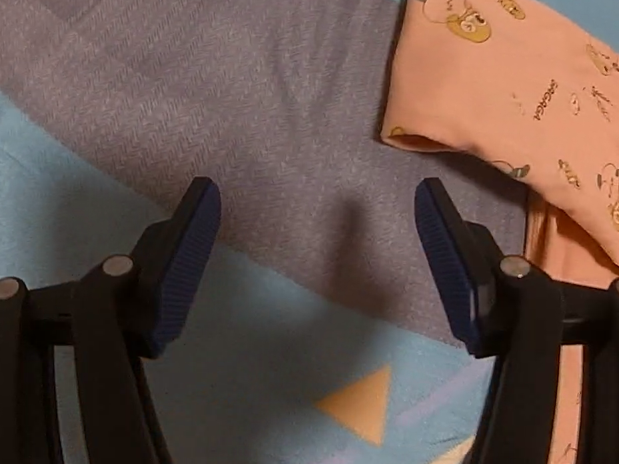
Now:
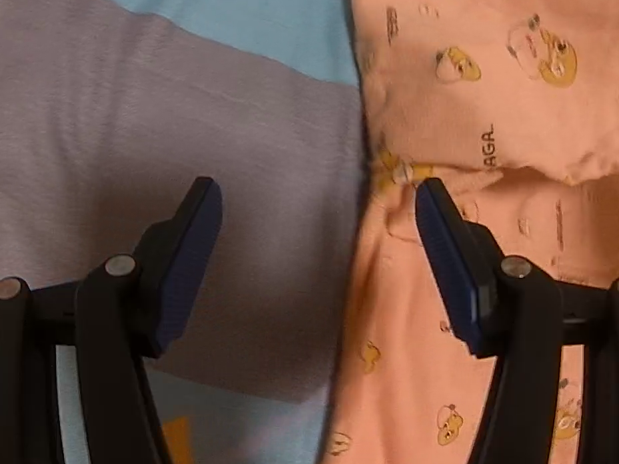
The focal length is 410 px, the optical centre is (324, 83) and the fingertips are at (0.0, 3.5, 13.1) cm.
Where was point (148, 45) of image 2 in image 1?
[367, 4]
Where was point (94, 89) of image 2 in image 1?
[316, 32]
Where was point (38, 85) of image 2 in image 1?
[253, 14]
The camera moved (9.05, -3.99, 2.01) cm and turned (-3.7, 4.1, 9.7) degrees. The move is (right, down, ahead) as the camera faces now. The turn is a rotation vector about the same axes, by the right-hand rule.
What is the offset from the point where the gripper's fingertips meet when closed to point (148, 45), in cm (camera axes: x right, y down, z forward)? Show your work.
Same point in image 1: (367, 4)
Lens distortion: too large to triangulate
Depth ≈ 20.3 cm
Right of the camera ≈ -9.3 cm
Down from the camera ≈ -2.1 cm
From the fingertips = (right, down, depth) − fingertips = (-9.3, -2.1, 20.3) − (0.0, 3.5, 13.1) = (-9.3, -5.6, 7.2) cm
Between the fingers? no
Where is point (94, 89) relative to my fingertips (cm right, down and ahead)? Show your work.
Same point in image 1: (316, 32)
Lens distortion: too large to triangulate
Depth ≈ 18.2 cm
Right of the camera ≈ -11.4 cm
Down from the camera ≈ 0.3 cm
From the fingertips = (right, down, depth) − fingertips = (-11.4, 0.3, 18.2) − (0.0, 3.5, 13.1) = (-11.4, -3.2, 5.1) cm
Between the fingers? no
